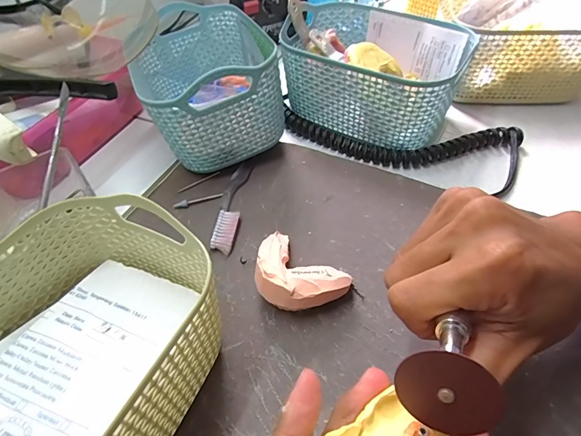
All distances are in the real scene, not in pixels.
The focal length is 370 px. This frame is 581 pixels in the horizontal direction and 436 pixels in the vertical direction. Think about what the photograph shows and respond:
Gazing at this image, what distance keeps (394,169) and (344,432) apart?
0.827 feet

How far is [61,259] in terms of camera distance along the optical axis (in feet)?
0.744

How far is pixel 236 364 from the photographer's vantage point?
9.15 inches

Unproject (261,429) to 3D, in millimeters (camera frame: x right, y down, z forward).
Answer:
(-16, 119, 209)

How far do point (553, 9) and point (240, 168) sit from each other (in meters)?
0.387

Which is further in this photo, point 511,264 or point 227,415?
point 227,415

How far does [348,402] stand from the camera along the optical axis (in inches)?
5.93

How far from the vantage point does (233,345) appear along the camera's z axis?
0.788 ft

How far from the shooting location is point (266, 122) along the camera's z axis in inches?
12.45

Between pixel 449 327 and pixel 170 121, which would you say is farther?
pixel 170 121

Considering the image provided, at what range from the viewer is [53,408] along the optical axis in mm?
172

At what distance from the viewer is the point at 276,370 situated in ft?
0.750

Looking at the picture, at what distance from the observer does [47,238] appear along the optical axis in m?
0.215

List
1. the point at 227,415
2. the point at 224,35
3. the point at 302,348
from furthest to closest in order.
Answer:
1. the point at 224,35
2. the point at 302,348
3. the point at 227,415

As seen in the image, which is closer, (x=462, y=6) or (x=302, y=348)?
(x=302, y=348)

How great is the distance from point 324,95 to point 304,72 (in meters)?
0.027

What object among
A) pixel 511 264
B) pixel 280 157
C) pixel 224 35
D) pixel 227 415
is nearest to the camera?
pixel 511 264

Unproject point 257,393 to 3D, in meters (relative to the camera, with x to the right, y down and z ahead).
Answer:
(-0.020, 0.104, 0.221)

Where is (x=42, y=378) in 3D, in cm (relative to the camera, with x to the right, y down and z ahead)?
(-12.2, 7.9, 18.2)

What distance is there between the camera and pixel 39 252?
214 mm

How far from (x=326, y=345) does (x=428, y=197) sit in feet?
0.515

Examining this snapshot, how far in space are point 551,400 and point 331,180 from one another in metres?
0.217

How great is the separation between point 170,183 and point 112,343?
166 mm
